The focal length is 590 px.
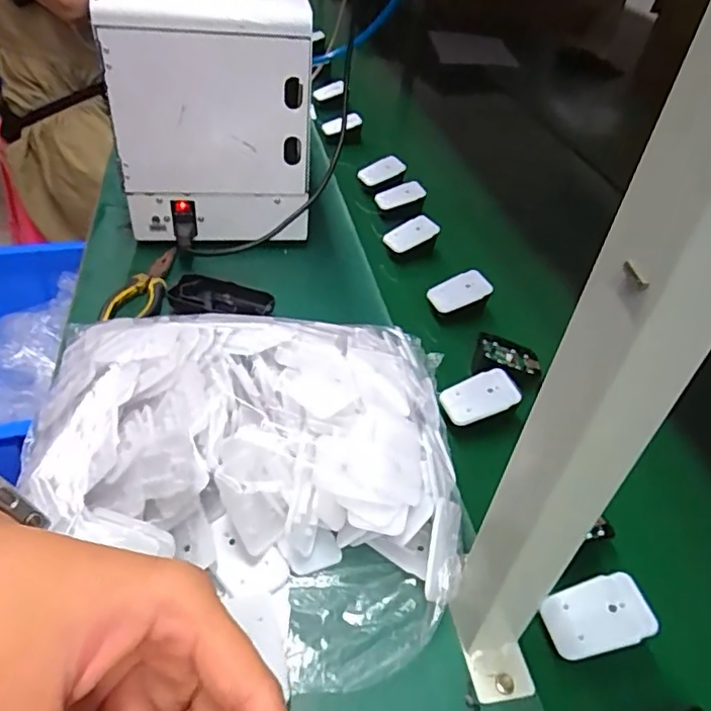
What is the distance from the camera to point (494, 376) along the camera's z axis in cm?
56.3

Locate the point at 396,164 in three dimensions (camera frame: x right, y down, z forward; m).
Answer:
(0.063, -0.294, 0.889)

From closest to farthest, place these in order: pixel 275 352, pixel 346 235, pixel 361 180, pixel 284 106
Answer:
pixel 275 352 < pixel 284 106 < pixel 346 235 < pixel 361 180

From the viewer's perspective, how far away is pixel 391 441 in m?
0.43

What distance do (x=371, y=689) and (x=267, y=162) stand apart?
54.4cm

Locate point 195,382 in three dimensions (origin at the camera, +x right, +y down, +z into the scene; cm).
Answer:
(-13.1, 2.2, 47.8)

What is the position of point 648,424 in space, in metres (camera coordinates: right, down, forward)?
(0.127, 0.030, 0.255)

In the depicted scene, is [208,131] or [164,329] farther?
[208,131]

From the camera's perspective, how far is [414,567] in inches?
17.19

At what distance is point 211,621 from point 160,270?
555mm

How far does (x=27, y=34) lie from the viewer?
4.394 ft

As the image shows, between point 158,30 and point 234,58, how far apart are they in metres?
0.08

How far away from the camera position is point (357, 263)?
761mm

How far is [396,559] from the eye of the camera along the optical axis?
1.446 ft

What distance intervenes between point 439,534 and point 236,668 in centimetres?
24.8

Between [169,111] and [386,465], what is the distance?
467 mm

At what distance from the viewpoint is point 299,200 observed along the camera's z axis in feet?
2.34

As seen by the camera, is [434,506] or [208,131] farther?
[208,131]

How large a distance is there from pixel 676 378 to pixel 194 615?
20.2 centimetres

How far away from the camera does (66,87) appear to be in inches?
54.61

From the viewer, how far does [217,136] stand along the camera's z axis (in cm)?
65.9

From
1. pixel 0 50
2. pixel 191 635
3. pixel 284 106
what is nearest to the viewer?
pixel 191 635

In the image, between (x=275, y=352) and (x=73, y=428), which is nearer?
(x=73, y=428)
